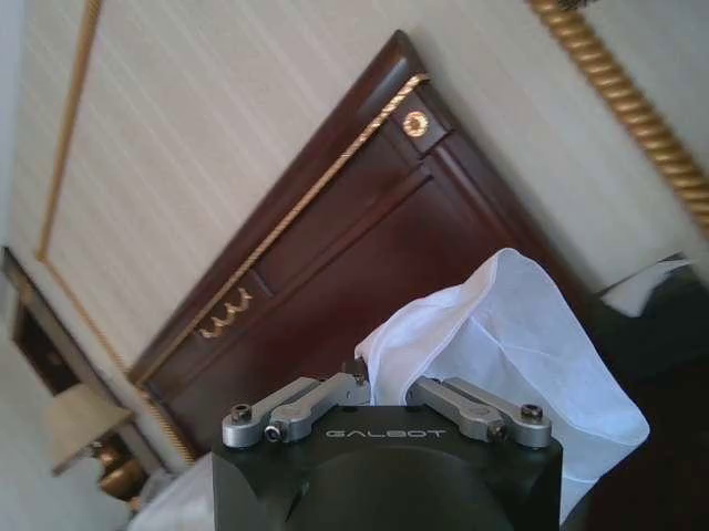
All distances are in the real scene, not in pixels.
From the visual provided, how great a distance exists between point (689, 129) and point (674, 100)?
51mm

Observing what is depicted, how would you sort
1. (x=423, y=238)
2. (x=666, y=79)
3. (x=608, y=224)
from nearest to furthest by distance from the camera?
(x=666, y=79) → (x=608, y=224) → (x=423, y=238)

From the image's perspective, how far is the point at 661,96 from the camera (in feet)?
2.113

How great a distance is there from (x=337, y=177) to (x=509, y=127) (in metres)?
0.374

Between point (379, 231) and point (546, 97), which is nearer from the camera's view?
point (546, 97)

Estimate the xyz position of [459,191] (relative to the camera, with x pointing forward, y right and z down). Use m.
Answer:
(0.828, 0.209, -0.146)

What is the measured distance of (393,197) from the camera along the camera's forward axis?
0.917 metres

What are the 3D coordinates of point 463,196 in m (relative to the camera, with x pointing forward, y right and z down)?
(0.828, 0.218, -0.138)

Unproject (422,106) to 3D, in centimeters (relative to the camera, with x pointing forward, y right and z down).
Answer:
(79.6, 13.5, -29.8)

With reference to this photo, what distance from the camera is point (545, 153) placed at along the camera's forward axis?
0.776m

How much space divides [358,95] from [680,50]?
0.517 m

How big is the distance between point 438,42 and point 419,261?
0.428m

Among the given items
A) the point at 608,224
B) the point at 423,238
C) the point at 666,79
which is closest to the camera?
the point at 666,79

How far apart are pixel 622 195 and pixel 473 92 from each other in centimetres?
31.7

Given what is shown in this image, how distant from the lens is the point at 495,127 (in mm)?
804

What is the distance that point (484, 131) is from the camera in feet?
2.689

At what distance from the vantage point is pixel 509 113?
0.782 m

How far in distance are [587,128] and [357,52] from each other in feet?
1.521

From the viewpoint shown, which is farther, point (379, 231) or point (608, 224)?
point (379, 231)

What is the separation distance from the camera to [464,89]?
2.648 feet

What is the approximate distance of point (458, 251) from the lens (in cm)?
87.6

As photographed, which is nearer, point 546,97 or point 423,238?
point 546,97

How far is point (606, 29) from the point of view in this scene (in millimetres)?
640
